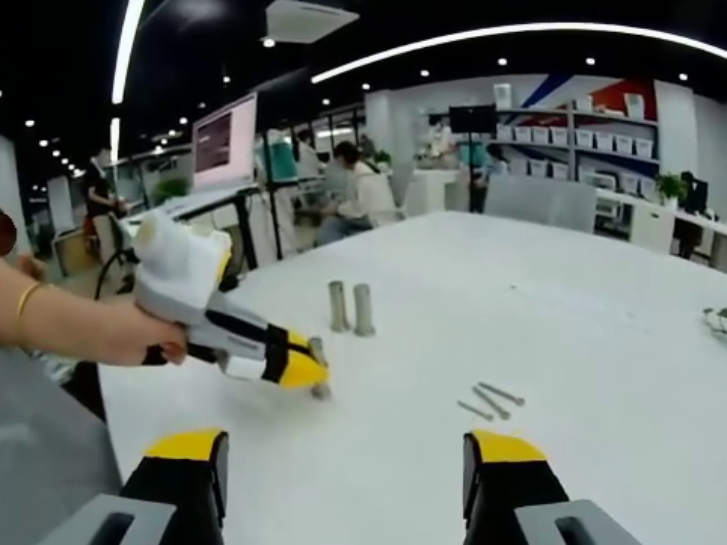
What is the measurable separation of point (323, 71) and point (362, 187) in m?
3.760

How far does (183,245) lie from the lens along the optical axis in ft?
0.643

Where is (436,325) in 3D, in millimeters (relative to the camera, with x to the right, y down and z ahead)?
(98, 69, 414)

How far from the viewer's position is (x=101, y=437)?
219 mm

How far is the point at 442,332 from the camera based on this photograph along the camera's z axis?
395 mm

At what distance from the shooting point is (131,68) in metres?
2.541

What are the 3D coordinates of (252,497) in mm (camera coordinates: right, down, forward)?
(-79, 165, 183)

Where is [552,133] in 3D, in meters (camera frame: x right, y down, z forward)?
(3.047, -2.242, 4.116)

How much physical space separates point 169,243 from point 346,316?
262 millimetres

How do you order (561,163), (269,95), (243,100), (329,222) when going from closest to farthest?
(243,100)
(269,95)
(329,222)
(561,163)

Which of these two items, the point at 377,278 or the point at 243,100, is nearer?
the point at 377,278

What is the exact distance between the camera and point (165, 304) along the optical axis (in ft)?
0.648

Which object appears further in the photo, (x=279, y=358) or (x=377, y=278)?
(x=377, y=278)

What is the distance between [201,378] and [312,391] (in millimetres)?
140

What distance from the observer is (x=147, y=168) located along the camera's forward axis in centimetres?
420.3

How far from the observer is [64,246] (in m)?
3.152

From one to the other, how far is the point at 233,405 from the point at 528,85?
6.234m

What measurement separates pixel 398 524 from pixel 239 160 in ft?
2.651

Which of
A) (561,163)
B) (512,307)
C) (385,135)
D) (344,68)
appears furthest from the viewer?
(385,135)

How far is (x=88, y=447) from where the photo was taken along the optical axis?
19.3cm

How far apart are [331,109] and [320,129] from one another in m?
0.493

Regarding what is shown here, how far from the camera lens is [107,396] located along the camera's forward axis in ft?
0.905

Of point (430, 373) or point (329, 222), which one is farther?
point (329, 222)
